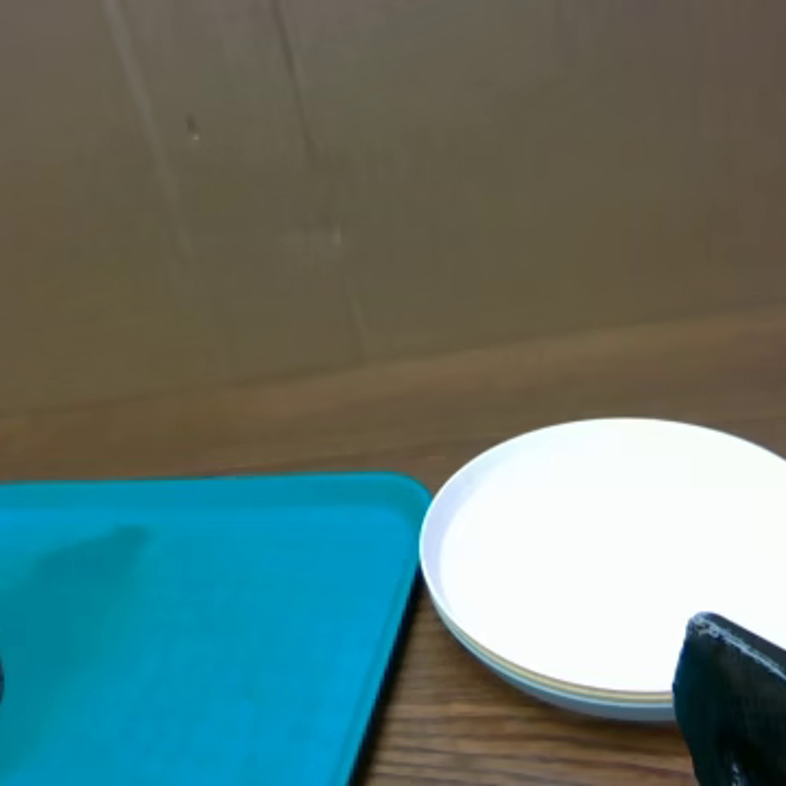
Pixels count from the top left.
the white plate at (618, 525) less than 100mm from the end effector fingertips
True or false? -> False.
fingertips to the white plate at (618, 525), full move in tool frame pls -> 142mm to the right, 139mm down, 225mm forward.
